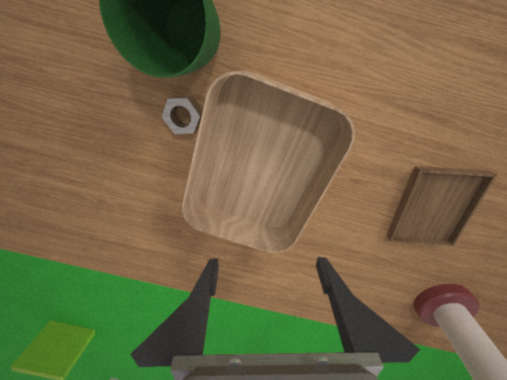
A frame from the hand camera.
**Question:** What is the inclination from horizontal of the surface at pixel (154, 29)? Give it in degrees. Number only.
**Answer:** 79

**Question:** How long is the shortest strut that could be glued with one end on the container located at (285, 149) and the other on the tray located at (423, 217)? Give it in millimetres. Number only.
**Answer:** 107

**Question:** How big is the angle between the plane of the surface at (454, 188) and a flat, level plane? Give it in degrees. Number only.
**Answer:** 0

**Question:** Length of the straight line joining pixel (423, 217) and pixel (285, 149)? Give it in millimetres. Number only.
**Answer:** 215

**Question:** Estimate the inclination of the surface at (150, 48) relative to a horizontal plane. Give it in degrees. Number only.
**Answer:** 83

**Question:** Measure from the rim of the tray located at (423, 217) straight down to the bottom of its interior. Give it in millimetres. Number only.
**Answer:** 10

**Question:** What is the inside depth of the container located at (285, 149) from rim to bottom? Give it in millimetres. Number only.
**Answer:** 51

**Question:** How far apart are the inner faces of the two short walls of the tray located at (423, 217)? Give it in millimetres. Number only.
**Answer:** 106

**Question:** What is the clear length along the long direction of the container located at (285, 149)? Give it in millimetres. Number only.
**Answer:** 186

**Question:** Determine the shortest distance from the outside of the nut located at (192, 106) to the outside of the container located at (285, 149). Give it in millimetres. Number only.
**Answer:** 9

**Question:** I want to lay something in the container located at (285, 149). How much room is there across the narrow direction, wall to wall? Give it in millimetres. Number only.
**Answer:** 144

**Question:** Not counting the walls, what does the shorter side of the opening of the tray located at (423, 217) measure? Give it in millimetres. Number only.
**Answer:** 82

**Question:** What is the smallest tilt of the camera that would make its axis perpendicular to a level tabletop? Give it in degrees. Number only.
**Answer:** 29

